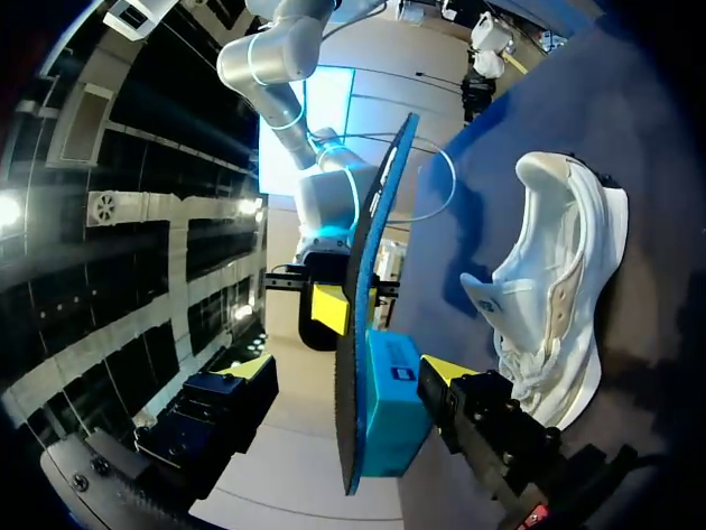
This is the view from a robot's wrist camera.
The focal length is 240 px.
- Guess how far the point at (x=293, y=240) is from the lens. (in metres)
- 2.39 metres.
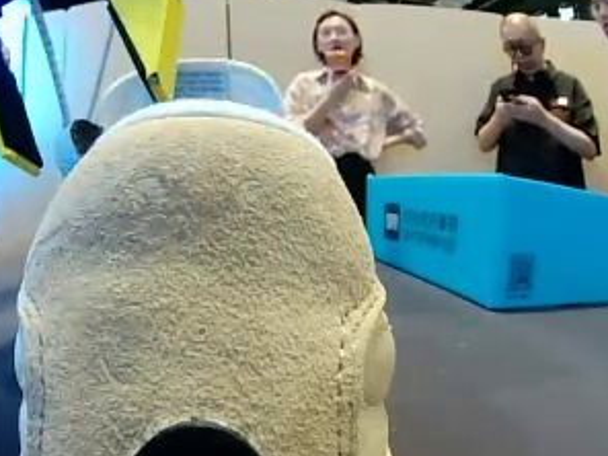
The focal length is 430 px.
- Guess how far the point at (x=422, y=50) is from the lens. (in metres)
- 1.99 metres.
